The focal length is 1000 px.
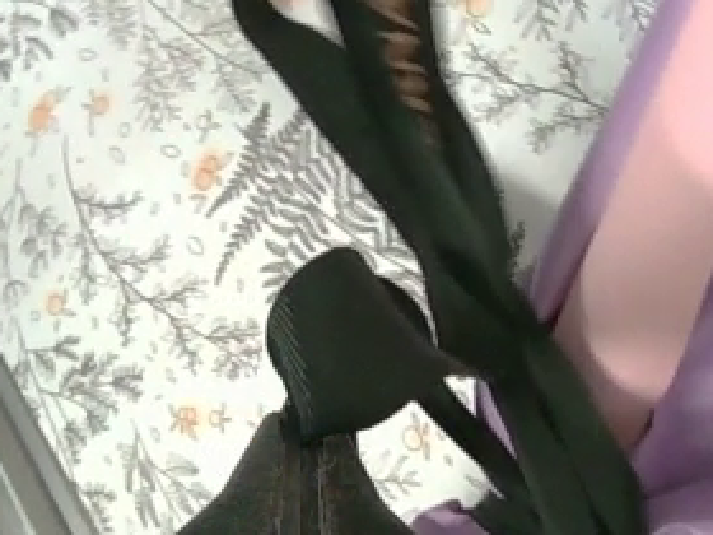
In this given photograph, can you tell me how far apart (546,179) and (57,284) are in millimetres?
227

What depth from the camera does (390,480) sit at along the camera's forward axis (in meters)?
0.318

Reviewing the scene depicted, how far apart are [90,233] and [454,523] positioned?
22.7 centimetres

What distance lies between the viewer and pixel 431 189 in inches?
9.28

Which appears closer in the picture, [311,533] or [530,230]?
[311,533]

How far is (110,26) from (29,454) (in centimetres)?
19.1

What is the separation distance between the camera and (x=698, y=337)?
0.231m

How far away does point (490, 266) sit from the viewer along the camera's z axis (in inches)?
9.45

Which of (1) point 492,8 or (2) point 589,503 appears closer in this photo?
(2) point 589,503

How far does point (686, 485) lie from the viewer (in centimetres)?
23.2

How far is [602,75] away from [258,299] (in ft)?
0.467

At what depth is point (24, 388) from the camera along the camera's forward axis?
16.96 inches

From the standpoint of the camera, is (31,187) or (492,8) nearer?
(492,8)

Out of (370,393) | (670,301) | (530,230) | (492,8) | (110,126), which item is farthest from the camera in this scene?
(110,126)

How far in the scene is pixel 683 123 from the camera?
0.195m

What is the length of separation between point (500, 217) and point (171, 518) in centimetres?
18.9

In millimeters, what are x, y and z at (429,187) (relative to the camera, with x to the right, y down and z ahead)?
(17, -18, 236)

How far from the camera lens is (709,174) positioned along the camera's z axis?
19.0 centimetres

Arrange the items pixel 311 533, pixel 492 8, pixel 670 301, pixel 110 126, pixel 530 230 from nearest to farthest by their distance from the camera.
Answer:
pixel 311 533
pixel 670 301
pixel 530 230
pixel 492 8
pixel 110 126

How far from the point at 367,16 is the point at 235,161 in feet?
0.521

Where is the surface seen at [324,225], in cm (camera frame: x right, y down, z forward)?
(-1.1, -1.5, 35.4)

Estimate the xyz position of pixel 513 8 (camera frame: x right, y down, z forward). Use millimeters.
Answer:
(50, -83, 329)

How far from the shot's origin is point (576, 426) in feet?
0.749
